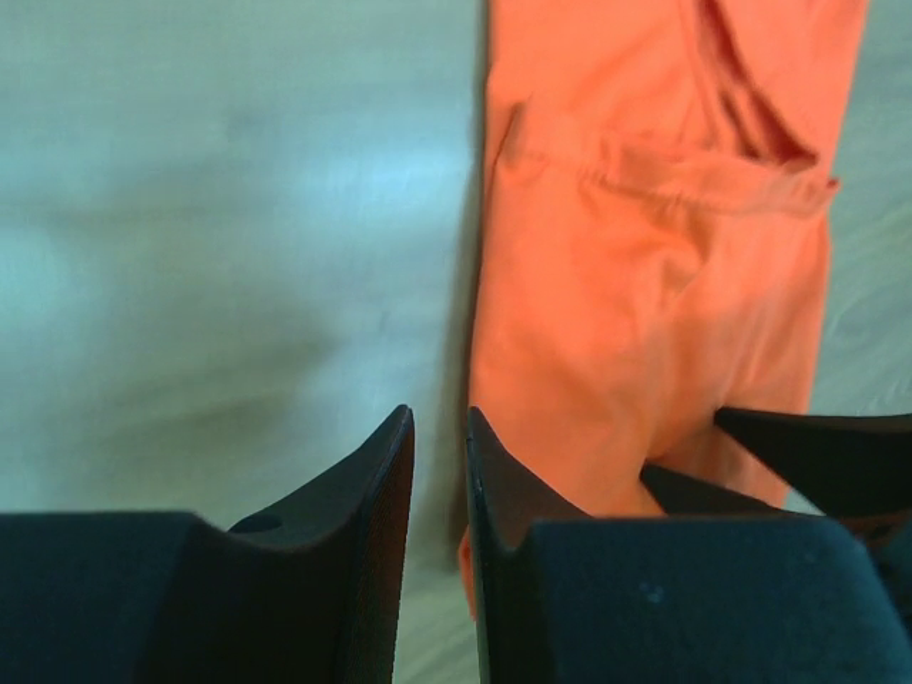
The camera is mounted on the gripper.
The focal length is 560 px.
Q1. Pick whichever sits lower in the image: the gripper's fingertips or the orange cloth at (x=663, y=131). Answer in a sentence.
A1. In the image, the gripper's fingertips appear lower than the orange cloth at (x=663, y=131).

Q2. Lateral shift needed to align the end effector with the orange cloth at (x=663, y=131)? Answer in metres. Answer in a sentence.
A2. Lining my fingers up with the orange cloth takes a sideways move of 0.095 m right.

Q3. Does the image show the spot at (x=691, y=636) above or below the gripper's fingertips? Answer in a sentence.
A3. The spot at (x=691, y=636) appears below the gripper's fingertips in the image.

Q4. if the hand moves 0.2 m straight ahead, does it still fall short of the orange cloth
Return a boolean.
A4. False

